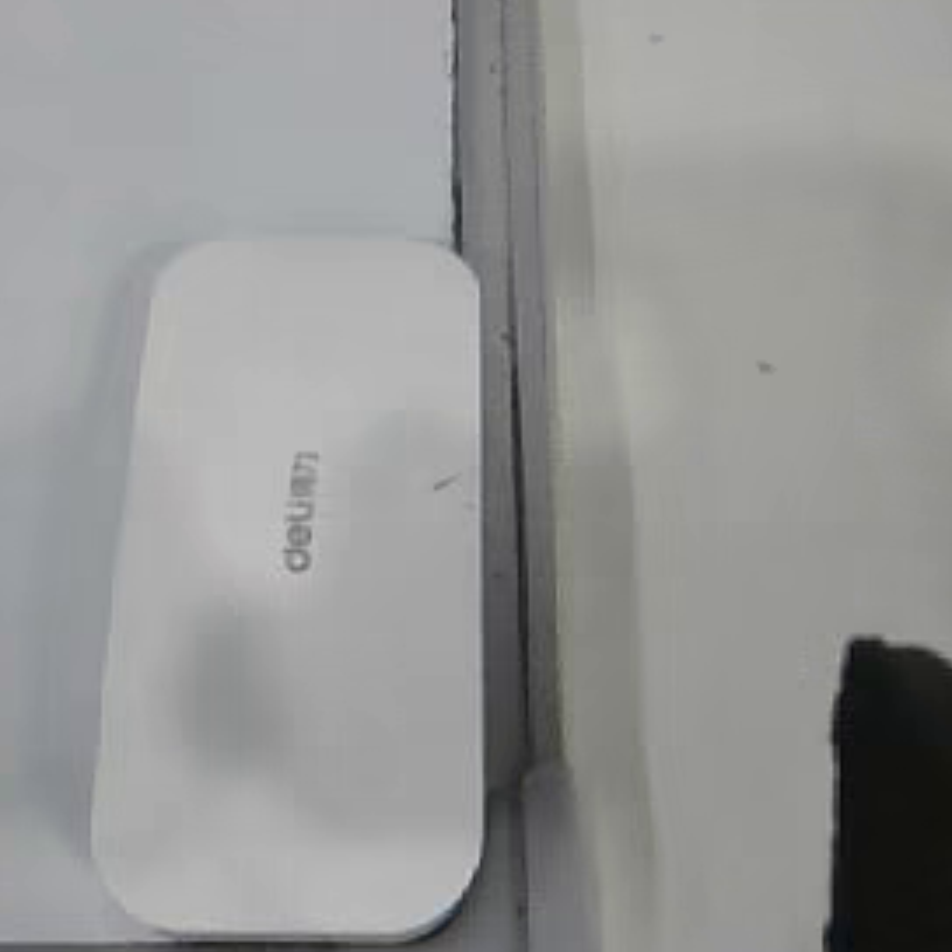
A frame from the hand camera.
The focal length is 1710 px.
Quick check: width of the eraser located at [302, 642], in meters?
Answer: approximately 0.06 meters
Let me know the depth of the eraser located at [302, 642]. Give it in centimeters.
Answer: approximately 27 centimeters
